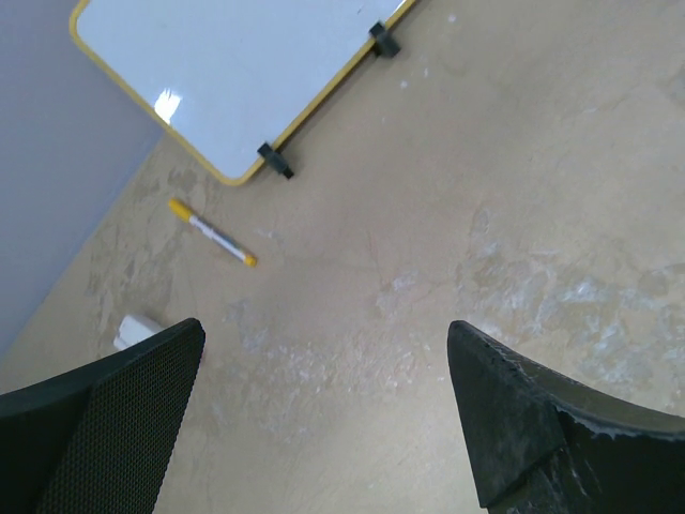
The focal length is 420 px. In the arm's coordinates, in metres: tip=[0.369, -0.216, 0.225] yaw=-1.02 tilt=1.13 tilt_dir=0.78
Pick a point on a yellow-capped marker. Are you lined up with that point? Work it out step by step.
Yellow-capped marker: pixel (177, 206)
Spot straight below the gripper: (448, 349)
Gap right in the image ≈ -0.288 m
Gap up in the image ≈ 0.160 m
Image right, in the arm's axes = (cos(yaw), sin(yaw)) = (cos(-1.02), sin(-1.02)) = (0.523, -0.852)
Image up, in the arm's axes = (-sin(yaw), cos(yaw)) = (0.852, 0.523)
Move = gap right × image right + gap up × image up = -0.288 × (0.523, -0.852) + 0.160 × (0.852, 0.523) = (-0.014, 0.329) m
New position = tip + move = (0.369, -0.216) + (-0.014, 0.329) = (0.355, 0.113) m
Length of the move = √((-0.014)² + 0.329²) = 0.329 m
Lined up (within 0.02 m)? 0.329 ≥ 0.02, so no
